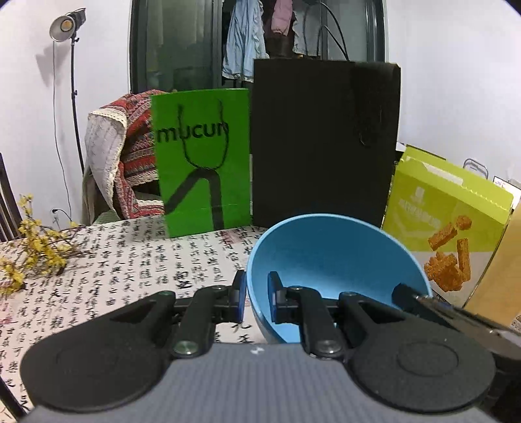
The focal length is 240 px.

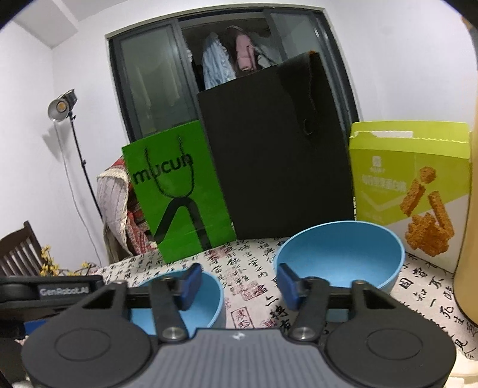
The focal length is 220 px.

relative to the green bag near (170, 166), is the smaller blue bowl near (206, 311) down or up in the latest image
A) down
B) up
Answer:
A
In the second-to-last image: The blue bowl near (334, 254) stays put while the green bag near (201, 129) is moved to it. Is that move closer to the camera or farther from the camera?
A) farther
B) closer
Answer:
B
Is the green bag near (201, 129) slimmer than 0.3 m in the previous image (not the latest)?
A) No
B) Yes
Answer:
B
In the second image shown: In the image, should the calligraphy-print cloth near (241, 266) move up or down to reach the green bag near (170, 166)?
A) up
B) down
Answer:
A
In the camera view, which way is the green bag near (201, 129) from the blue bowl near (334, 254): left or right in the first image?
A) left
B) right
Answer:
A
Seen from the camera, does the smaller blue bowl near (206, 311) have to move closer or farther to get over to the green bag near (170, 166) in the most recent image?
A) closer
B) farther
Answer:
B
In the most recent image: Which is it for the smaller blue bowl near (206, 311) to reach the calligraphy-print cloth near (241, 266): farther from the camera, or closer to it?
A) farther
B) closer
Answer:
A
